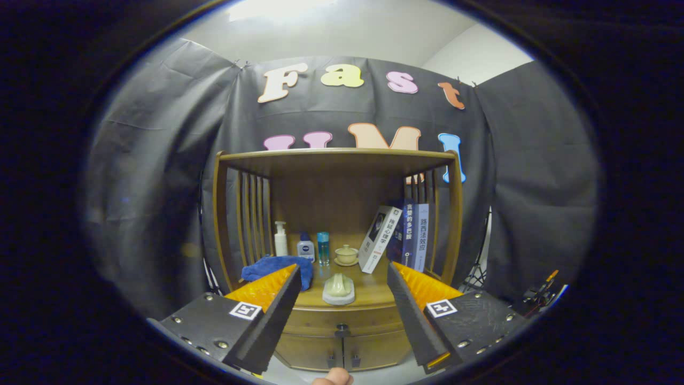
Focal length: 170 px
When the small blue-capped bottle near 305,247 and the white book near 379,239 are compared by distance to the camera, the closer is the white book.
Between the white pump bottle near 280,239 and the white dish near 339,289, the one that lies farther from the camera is the white pump bottle.
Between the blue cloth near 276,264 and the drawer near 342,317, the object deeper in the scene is the blue cloth.
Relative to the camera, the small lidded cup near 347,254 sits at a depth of 56.0 centimeters.
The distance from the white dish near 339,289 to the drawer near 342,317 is 8.2 centimeters.
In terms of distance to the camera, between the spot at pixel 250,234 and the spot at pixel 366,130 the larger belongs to the spot at pixel 366,130.
